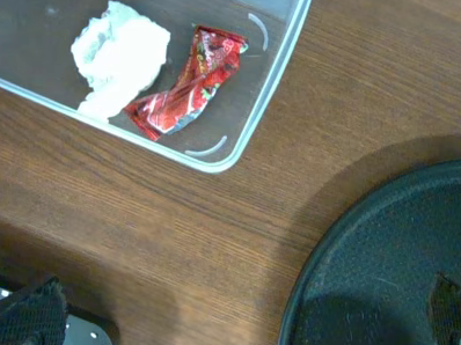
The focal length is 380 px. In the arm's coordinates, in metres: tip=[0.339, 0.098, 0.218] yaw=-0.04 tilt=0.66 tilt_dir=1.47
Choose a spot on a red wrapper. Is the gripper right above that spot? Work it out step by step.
Red wrapper: at (162, 112)
Going straight down, the gripper lands at: (236, 255)
Offset right in the picture ≈ -0.059 m
Offset up in the picture ≈ 0.111 m
Picture right, in the arm's axes = (cos(yaw), sin(yaw)) = (cos(-0.04), sin(-0.04)) = (0.999, -0.040)
Picture up, in the arm's axes = (-sin(yaw), cos(yaw)) = (0.040, 0.999)
Move = offset right × picture right + offset up × picture up = -0.059 × (0.999, -0.040) + 0.111 × (0.040, 0.999) = (-0.055, 0.113) m
Goal = tip + move = (0.339, 0.098) + (-0.055, 0.113) = (0.284, 0.211) m
Length of the move = √((-0.055)² + 0.113²) = 0.126 m
Lined up (within 0.02 m)? 0.126 ≥ 0.02, so no
